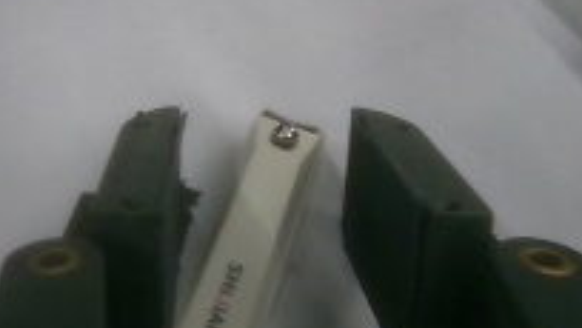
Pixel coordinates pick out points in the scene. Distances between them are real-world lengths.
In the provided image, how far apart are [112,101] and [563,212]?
8.5cm

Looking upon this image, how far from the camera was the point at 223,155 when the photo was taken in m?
0.115

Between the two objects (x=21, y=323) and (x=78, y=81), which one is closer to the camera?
(x=21, y=323)

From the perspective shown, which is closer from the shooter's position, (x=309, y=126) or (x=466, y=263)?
(x=466, y=263)

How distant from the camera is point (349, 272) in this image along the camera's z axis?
110 mm

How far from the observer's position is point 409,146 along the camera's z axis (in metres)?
0.082

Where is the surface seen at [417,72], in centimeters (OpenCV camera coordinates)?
(2.5, -1.8, 12.6)

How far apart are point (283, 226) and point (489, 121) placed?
0.050 metres

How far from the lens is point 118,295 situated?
0.227 feet

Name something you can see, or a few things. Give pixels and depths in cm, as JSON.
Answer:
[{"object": "nail clipper", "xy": [249, 249], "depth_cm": 9.5}]

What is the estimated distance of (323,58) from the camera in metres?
0.125

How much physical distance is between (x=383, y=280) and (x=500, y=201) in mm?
47

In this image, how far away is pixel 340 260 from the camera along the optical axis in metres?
0.111

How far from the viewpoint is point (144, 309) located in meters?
0.070

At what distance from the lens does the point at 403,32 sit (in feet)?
0.425

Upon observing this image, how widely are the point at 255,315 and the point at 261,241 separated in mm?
11

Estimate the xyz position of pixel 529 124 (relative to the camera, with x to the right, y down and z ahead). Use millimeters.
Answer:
(45, -8, 125)

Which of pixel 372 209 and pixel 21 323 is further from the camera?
pixel 372 209
